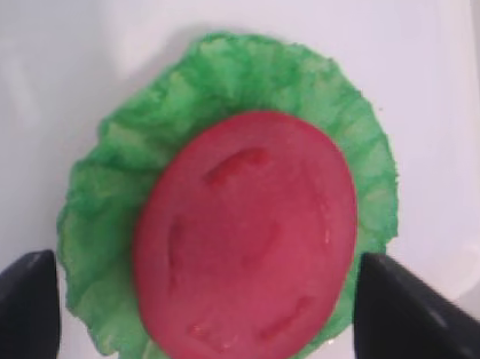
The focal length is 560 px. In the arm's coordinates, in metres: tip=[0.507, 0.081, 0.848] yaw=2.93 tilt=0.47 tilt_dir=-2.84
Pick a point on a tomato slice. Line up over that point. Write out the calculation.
Tomato slice: at (244, 241)
Where the gripper would land: (148, 224)
Error right in the image ≈ 0.028 m
Error up in the image ≈ -0.007 m
Image right, in the arm's axes = (cos(yaw), sin(yaw)) = (cos(2.93), sin(2.93)) = (-0.978, 0.210)
Image up, in the arm's axes = (-sin(yaw), cos(yaw)) = (-0.210, -0.978)
Move = error right × image right + error up × image up = 0.028 × (-0.978, 0.210) + (-0.007) × (-0.210, -0.978) = (-0.026, 0.013) m
Goal = tip + move = (0.507, 0.081) + (-0.026, 0.013) = (0.481, 0.094) m
Distance to move = √((-0.026)² + 0.013²) = 0.029 m
Lined up before the move (within 0.02 m)? 0.029 ≥ 0.02, so no
